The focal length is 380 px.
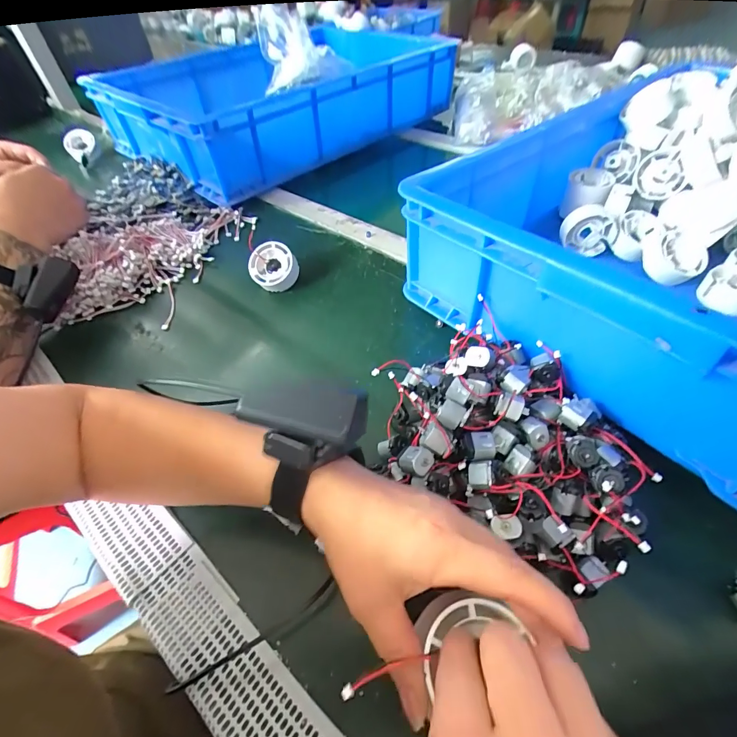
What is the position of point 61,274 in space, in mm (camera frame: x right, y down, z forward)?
(-338, -104, 420)

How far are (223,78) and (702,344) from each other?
88.1 centimetres

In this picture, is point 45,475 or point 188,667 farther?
point 188,667

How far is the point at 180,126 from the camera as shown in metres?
0.52

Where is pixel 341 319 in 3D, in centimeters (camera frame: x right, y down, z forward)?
(-3.0, -5.5, 43.2)

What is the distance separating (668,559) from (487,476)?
145mm

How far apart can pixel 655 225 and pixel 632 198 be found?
0.141 feet

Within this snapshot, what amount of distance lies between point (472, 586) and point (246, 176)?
64.4 centimetres

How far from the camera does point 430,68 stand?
70.5cm

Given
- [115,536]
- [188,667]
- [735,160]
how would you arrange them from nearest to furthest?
[188,667] < [115,536] < [735,160]

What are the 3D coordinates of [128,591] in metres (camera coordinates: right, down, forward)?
(-0.174, 0.162, 0.277)

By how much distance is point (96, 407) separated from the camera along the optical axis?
0.847 ft

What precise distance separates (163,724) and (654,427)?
16.36 inches

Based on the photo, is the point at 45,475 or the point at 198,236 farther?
the point at 198,236

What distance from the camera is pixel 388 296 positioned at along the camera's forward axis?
447mm

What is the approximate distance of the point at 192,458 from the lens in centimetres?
25.2

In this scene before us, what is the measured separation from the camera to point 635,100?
455 mm

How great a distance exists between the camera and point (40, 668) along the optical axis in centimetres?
17.7

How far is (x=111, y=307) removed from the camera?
47.0 cm

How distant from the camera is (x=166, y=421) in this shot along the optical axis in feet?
0.83

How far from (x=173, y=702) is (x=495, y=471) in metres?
0.30

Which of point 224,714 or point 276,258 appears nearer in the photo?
point 224,714

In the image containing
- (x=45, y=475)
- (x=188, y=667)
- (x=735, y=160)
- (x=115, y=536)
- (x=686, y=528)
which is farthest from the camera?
(x=735, y=160)
